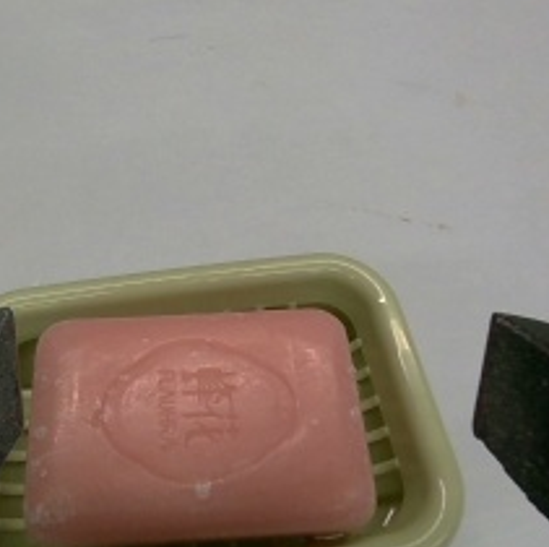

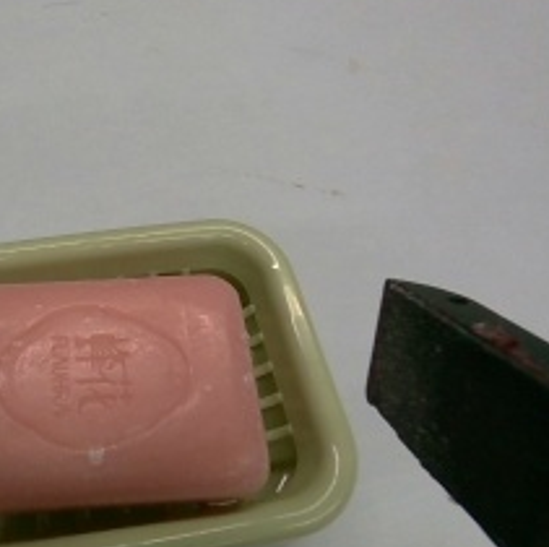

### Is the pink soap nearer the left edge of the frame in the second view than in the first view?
Yes.

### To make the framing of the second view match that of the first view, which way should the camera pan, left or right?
Left.

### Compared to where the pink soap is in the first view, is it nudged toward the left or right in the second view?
Left.

